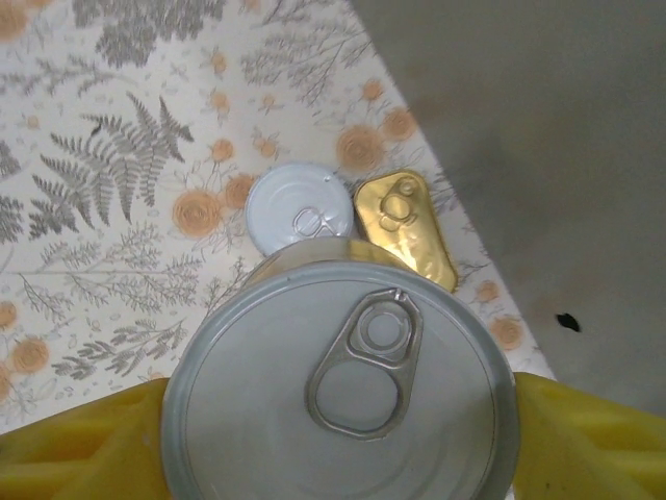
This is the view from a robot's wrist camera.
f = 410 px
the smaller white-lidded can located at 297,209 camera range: 11.1in.
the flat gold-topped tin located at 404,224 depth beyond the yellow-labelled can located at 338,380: 8.2in.
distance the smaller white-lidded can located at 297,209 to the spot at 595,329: 8.1in.
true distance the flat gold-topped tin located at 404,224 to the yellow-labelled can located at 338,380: 8.6in.
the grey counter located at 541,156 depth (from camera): 8.6in.
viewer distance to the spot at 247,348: 3.3in.
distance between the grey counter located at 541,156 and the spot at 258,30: 10.5in.
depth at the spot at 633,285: 7.9in.
